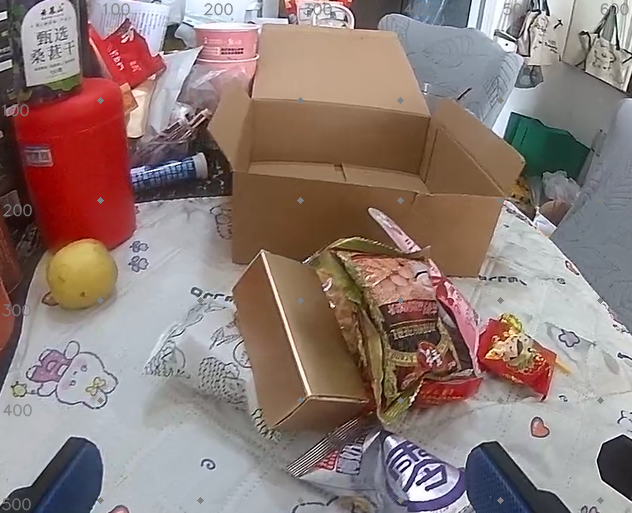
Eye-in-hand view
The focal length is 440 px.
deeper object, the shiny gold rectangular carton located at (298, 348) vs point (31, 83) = point (31, 83)
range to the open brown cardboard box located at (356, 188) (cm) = 33.4
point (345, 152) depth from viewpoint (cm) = 56.3
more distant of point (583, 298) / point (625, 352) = point (583, 298)
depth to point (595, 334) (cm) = 35.5
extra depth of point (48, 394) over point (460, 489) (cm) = 6.6
